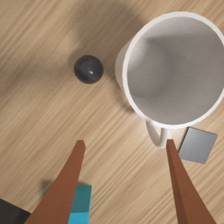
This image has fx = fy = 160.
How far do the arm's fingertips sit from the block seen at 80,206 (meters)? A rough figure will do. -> My estimate: 0.16 m.
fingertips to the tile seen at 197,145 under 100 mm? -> No.
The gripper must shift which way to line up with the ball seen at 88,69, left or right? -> The ball seen at 88,69? left.
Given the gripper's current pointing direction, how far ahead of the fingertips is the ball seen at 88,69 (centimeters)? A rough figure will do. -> 9 cm forward.
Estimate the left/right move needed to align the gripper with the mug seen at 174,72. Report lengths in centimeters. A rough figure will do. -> 6 cm right or so.
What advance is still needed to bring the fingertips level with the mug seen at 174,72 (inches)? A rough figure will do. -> About 5 in along the axis.
